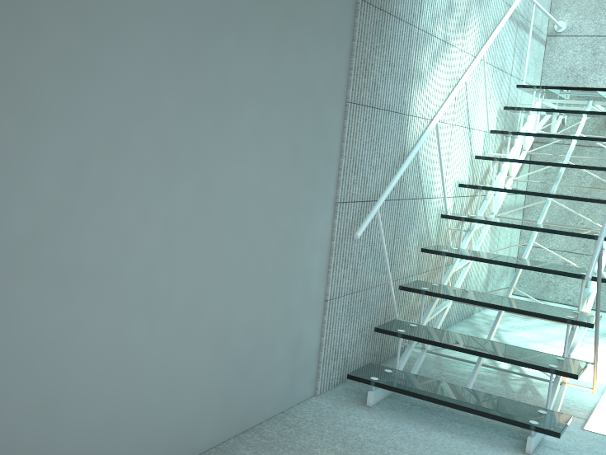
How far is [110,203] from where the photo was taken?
6.06 ft

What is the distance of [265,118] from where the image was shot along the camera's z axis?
2.43 meters

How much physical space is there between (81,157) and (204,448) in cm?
113

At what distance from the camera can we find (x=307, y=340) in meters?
2.93

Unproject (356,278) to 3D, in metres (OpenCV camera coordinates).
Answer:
(0.23, 0.22, 3.23)

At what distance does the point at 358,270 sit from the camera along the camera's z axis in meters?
3.23

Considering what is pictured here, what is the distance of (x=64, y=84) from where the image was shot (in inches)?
65.3

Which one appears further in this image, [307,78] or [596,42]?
[596,42]

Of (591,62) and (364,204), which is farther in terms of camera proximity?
(591,62)

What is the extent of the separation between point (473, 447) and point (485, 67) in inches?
87.6

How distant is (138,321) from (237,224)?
51 centimetres

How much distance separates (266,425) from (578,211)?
149 inches

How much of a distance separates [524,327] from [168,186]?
132 inches

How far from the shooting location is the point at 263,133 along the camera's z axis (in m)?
2.43

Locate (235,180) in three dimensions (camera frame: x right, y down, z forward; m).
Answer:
(-0.22, -0.15, 2.33)

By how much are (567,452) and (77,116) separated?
2.13m

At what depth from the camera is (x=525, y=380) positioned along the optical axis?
11.9ft

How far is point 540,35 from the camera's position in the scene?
5500 millimetres

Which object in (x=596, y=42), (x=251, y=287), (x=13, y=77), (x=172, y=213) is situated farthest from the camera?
(x=596, y=42)

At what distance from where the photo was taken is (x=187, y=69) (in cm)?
204

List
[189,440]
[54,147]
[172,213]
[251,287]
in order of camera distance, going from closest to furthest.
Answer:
[54,147]
[172,213]
[189,440]
[251,287]

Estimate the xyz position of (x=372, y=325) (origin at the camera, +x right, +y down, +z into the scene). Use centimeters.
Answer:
(32, 46, 346)

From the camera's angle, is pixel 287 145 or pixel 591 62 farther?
pixel 591 62
